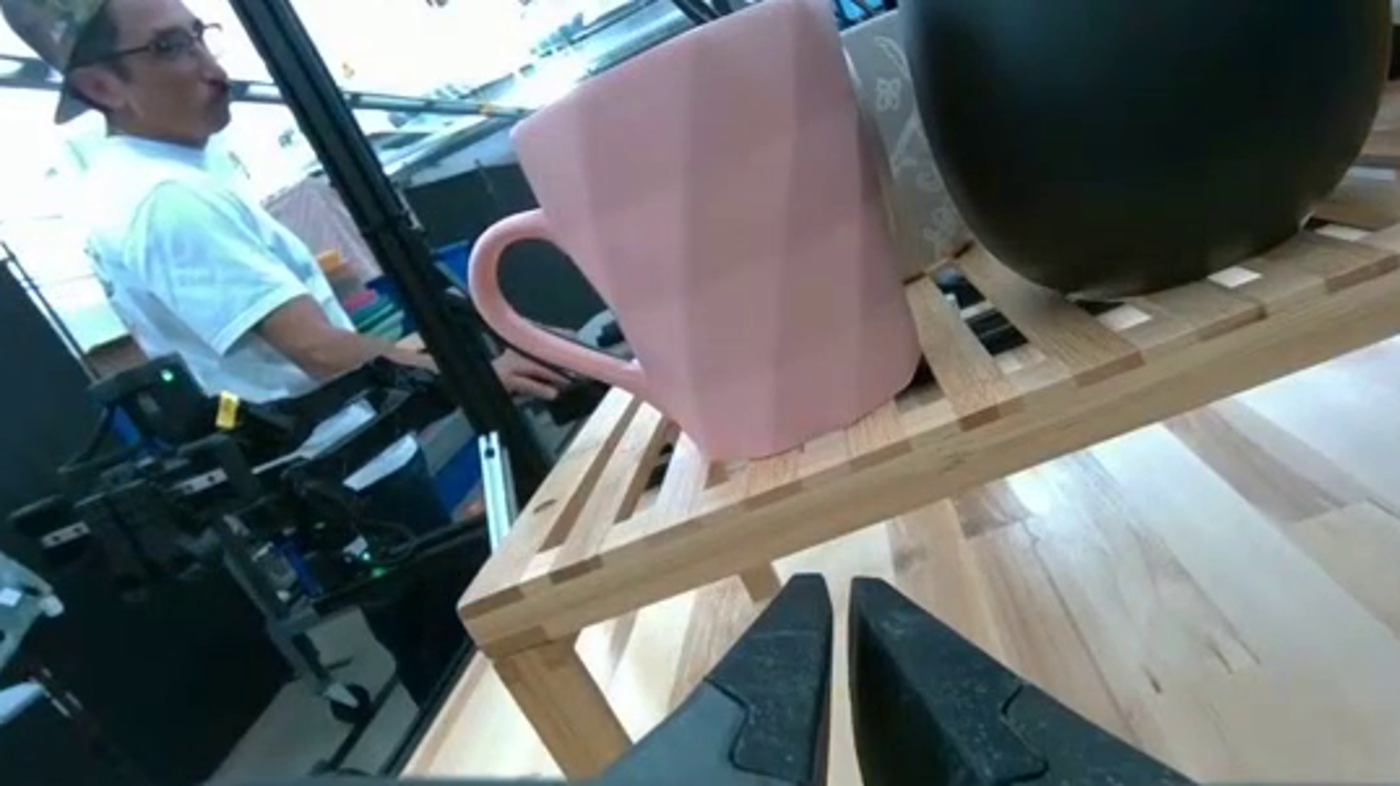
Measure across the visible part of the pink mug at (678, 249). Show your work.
Actual size ≈ 10.4 cm
Endpoints: (628, 61), (734, 456)
Size in pixels = √((734 - 628)² + (456 - 61)²) = 409 px
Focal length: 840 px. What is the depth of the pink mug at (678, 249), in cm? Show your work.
Depth = focal length · actual size / size in pixels = 840 · 10.4 / 409 = 21.4 cm
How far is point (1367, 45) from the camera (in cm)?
19.4
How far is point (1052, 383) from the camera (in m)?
0.197
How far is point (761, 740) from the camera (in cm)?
6.3
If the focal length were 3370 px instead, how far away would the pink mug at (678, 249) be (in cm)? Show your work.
Depth = focal length · actual size / size in pixels = 3370 · 10.4 / 409 = 85.7 cm
